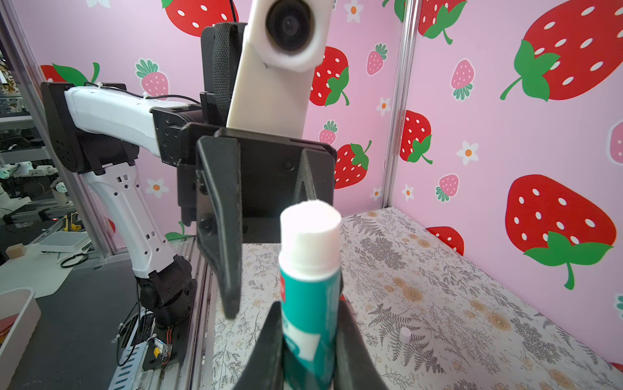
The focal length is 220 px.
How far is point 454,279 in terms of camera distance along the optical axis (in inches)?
23.13

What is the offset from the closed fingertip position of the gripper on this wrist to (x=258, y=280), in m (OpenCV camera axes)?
(-0.138, 0.179, 0.506)

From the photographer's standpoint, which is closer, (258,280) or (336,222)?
(336,222)

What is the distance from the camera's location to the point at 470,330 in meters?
0.467

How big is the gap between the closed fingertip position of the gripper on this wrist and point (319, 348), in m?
0.026

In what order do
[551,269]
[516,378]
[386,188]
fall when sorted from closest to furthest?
[516,378] → [551,269] → [386,188]

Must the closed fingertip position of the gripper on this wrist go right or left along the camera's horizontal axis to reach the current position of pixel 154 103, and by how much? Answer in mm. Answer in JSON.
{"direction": "left", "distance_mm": 206}

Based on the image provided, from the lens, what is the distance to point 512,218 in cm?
53.9

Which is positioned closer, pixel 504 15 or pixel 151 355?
pixel 151 355

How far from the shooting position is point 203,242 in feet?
0.408

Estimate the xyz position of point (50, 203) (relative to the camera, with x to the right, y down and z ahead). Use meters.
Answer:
(-1.147, 0.051, 0.968)

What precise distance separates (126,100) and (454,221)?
835 millimetres

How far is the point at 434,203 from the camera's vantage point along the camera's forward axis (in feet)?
2.473

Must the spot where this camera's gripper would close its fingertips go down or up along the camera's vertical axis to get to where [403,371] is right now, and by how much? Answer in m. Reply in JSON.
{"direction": "down", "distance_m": 0.261}

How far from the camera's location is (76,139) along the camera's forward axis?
319 millimetres

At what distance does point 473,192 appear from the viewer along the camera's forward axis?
62.2 cm

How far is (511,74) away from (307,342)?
706 mm

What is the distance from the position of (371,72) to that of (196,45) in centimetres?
55.0

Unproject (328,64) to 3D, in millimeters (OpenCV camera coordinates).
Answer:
(67, -382, 706)

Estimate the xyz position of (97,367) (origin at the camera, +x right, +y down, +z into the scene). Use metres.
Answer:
(-0.402, 0.314, 0.416)

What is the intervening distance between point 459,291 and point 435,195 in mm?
299

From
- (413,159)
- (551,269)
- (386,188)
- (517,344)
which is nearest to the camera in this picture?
(517,344)

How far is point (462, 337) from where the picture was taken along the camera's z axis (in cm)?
45.4

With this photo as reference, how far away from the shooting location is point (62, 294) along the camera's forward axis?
1.854 ft

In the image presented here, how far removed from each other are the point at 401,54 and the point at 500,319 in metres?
0.770

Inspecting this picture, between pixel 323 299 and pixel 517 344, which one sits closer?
pixel 323 299

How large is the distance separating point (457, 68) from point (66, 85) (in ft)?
2.785
